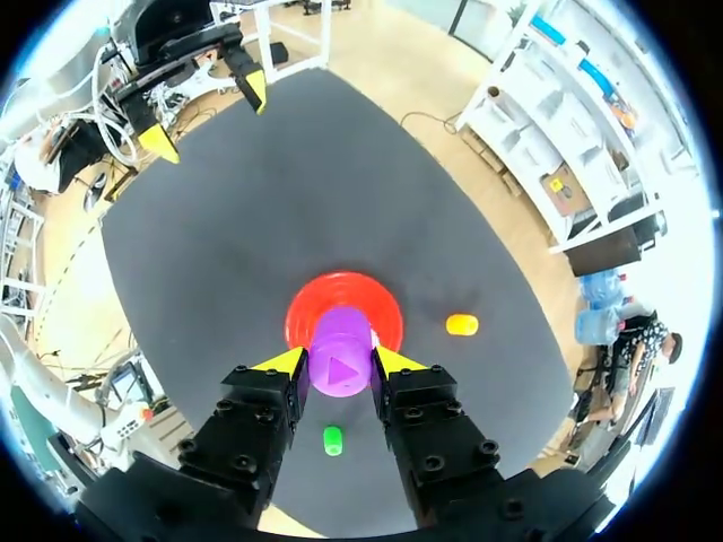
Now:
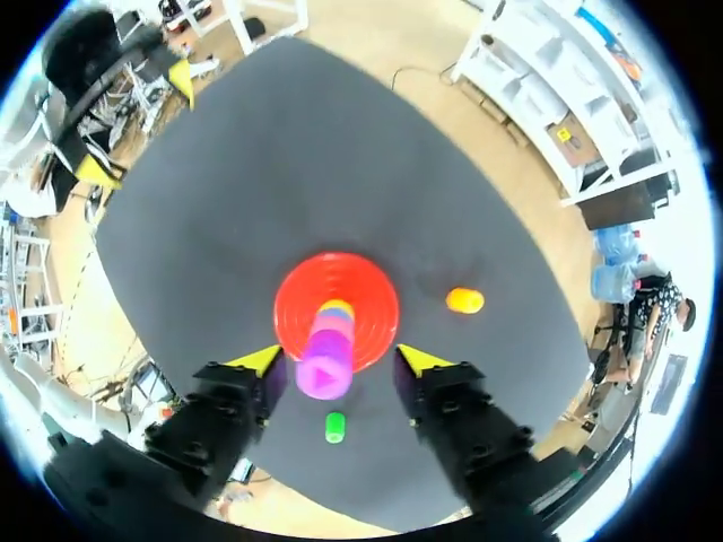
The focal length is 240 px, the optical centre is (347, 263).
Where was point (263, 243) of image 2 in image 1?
[281, 256]
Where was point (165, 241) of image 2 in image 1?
[180, 240]
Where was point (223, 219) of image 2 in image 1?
[243, 229]
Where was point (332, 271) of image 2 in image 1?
[344, 289]
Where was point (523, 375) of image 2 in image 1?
[513, 400]
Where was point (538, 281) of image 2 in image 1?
[528, 312]
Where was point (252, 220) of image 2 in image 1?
[272, 234]
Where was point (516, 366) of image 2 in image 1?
[507, 391]
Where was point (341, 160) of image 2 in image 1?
[360, 191]
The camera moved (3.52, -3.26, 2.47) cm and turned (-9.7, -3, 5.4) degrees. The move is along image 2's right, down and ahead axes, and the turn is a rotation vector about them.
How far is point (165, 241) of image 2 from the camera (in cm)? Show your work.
In image 1: (180, 240)
Lens distortion: too large to triangulate
Depth by eye ≈ 33.1 cm
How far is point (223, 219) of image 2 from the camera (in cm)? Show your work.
In image 1: (243, 229)
Lens distortion: too large to triangulate
Depth by eye ≈ 33.4 cm
